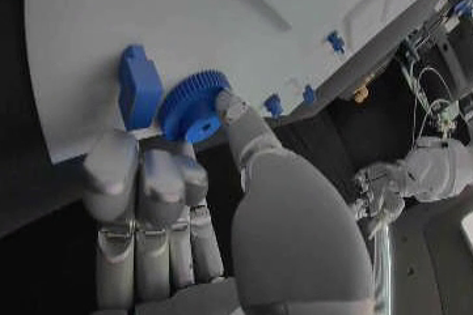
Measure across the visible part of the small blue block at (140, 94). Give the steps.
Physical span: about 3.1 cm
Endpoints: (140, 46), (140, 128)
Span in pixels = 128 - 46 = 82 px
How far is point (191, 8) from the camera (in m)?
0.066
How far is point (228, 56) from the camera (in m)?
0.111
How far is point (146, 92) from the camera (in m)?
0.062
